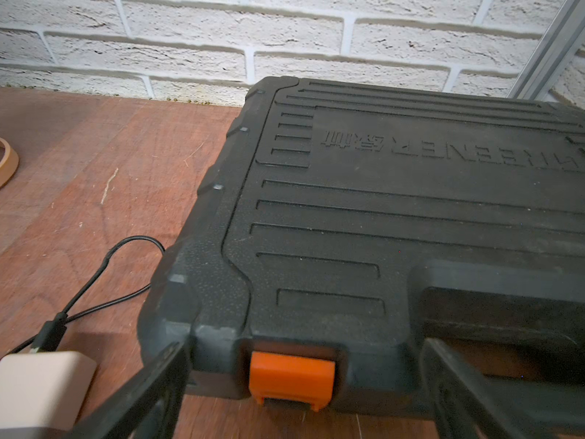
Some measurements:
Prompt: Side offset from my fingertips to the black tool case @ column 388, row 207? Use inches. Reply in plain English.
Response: The TCP must translate sideways to align with the black tool case @ column 388, row 207, by 1.8 inches right.

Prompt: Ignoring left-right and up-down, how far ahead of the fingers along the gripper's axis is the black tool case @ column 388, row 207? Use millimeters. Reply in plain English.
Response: Looking down the gripper's axis, the fingertips are behind the black tool case @ column 388, row 207 by 71 millimeters.

